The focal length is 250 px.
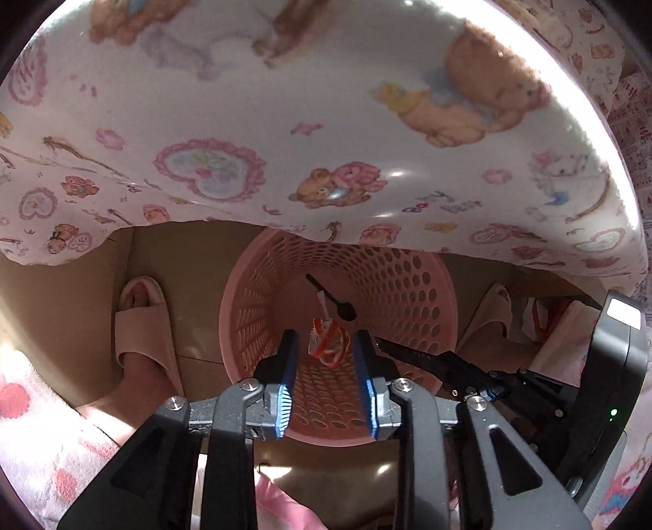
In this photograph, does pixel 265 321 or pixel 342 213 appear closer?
pixel 342 213

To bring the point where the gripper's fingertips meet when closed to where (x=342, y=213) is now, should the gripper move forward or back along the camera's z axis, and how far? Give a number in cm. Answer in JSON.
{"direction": "back", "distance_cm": 2.3}

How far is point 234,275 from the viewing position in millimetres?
204

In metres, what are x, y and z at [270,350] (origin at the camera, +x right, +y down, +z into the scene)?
(-0.080, 0.117, 0.357)

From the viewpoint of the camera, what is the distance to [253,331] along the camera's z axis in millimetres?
290

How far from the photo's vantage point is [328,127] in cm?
4.8

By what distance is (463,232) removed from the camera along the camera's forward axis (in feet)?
0.43

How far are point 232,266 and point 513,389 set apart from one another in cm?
41.0

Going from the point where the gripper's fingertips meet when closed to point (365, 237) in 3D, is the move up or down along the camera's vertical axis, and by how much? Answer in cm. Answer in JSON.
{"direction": "up", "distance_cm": 5.6}

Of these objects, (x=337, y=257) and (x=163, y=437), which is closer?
(x=163, y=437)

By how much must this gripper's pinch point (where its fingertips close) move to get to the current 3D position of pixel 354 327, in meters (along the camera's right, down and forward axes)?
(0.054, 0.064, 0.310)

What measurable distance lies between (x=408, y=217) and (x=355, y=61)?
3.89 inches

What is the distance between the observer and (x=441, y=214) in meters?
0.11

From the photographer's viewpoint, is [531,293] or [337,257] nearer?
[337,257]

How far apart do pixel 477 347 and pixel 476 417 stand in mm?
473

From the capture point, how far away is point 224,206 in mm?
90

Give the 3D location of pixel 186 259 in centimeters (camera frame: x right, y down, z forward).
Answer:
(-23.8, -2.2, 38.7)

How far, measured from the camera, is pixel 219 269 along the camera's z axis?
0.40 meters

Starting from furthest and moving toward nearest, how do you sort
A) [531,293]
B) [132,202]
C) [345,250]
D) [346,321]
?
1. [531,293]
2. [346,321]
3. [345,250]
4. [132,202]

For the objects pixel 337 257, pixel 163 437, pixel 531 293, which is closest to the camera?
pixel 163 437

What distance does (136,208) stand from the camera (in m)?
0.14

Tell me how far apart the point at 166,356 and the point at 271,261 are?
25.8 cm

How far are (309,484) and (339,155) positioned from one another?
58.7 centimetres

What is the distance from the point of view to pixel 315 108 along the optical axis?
41 mm

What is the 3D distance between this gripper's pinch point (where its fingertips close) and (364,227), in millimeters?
63

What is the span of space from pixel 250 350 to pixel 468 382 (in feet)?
0.70

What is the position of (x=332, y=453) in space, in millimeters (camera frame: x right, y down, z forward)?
(16, 366, 412)
